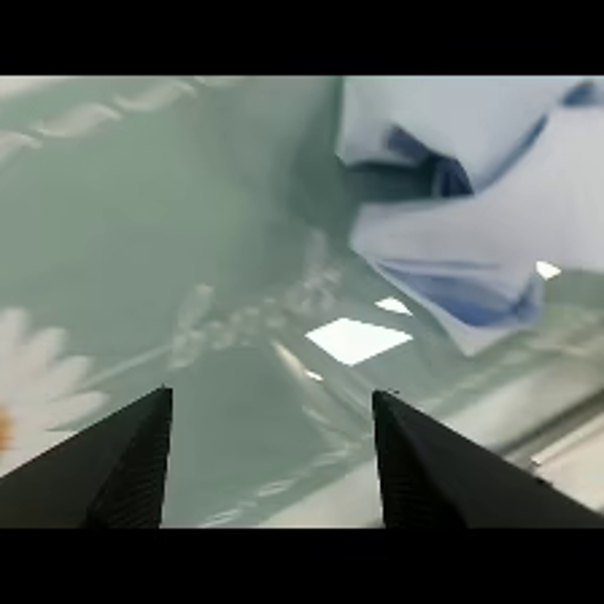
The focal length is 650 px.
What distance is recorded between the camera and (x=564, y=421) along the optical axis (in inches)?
18.51

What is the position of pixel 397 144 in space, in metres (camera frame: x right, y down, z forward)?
(0.059, -0.086, 0.329)

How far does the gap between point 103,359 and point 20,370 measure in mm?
36

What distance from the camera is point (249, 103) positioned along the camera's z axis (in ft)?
0.969

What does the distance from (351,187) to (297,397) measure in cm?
11.7

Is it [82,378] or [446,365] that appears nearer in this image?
[82,378]

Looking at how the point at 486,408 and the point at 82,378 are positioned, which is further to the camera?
the point at 486,408

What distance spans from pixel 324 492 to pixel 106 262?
0.194 metres

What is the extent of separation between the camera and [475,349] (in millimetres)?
406

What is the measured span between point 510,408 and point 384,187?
0.638 ft

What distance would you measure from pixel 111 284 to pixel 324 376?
131 mm

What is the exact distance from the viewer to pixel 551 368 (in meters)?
0.446

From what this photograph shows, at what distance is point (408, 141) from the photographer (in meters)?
0.331

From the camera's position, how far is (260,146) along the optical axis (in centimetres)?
30.4

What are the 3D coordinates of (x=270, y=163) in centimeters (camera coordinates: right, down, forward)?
(-0.5, -7.1, 30.9)

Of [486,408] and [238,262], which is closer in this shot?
[238,262]

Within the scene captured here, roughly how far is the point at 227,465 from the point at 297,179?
6.13 inches

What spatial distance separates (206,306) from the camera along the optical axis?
0.315 metres

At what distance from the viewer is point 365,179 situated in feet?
1.093

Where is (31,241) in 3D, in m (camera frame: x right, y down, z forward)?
(-0.105, -0.030, 0.271)

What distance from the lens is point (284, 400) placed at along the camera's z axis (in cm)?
35.3
